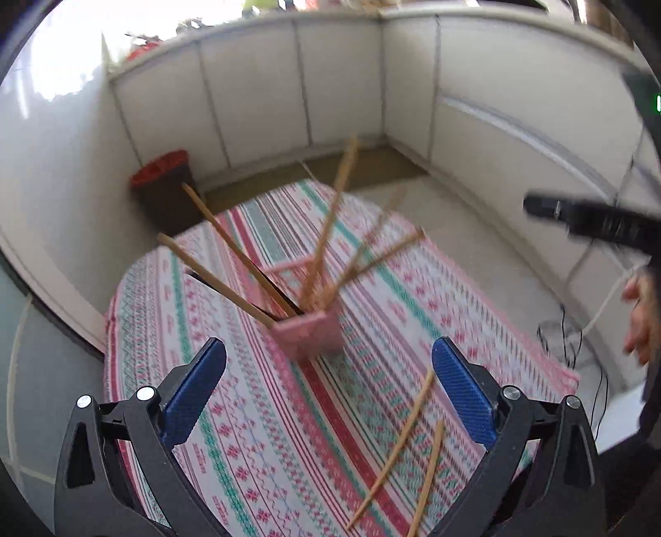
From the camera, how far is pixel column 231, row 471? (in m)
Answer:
Around 0.206 m.
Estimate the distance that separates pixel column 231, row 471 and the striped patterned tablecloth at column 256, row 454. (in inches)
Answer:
I'd say 1.6 in.
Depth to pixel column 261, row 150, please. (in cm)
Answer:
It's about 107.7 cm away.
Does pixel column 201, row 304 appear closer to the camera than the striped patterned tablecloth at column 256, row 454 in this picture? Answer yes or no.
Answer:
No
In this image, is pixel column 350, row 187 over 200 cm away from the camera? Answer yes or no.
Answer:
No
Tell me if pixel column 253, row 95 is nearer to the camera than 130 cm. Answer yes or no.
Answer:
Yes
